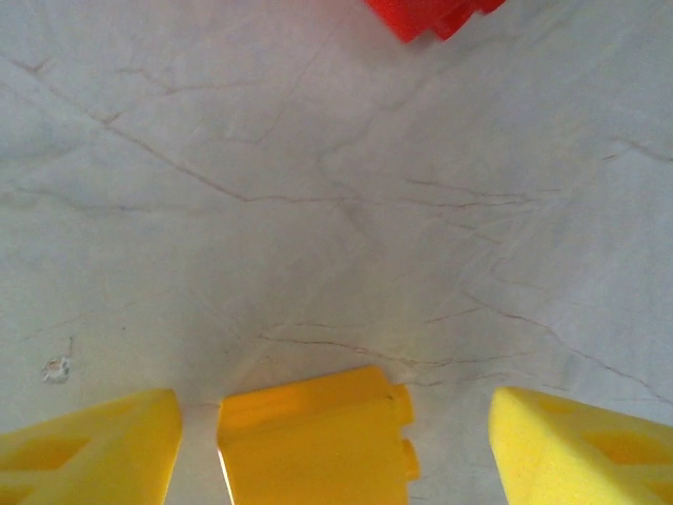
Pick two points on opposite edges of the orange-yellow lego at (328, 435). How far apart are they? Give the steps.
Real size ≈ 3.9 cm
Opposite edges: (217, 435), (402, 435)
Size in the image = 402 - 217 = 185 px
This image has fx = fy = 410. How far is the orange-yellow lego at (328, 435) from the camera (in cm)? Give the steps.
Depth = focal length * real size / size in the image = 410 * 3.9 / 185 = 8.6 cm
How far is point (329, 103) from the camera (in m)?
0.09
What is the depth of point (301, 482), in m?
0.09
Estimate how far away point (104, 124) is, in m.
0.08
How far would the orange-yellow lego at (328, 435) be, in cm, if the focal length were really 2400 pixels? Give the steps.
Depth = focal length * real size / size in the image = 2400 * 3.9 / 185 = 50.6 cm
